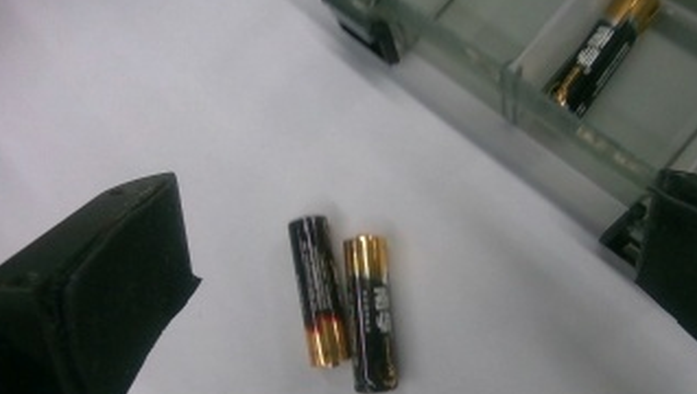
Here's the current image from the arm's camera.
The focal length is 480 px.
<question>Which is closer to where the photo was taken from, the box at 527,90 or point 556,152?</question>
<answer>The closer one is the box at 527,90.</answer>
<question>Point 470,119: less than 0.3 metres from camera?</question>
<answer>yes</answer>
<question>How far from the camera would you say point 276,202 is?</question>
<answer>Somewhere near 18.0 centimetres.</answer>
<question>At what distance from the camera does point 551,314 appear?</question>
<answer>14.4 centimetres or so.</answer>
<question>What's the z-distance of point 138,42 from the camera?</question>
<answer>I'd say 21.5 centimetres.</answer>
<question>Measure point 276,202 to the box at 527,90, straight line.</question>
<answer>My estimate is 9.9 centimetres.</answer>
